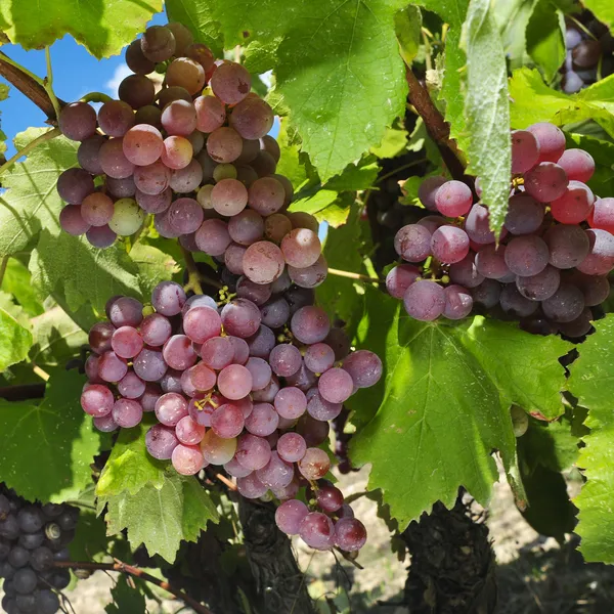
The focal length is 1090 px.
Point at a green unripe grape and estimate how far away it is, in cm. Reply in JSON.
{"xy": [126, 217], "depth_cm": 48.8}
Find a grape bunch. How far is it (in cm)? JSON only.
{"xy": [234, 394], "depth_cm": 46.5}
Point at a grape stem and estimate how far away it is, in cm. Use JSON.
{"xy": [354, 275], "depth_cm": 54.6}
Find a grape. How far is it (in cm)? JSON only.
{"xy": [566, 246], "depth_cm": 46.4}
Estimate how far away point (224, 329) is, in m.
0.48
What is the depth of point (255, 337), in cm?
48.7
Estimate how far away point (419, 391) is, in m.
0.52
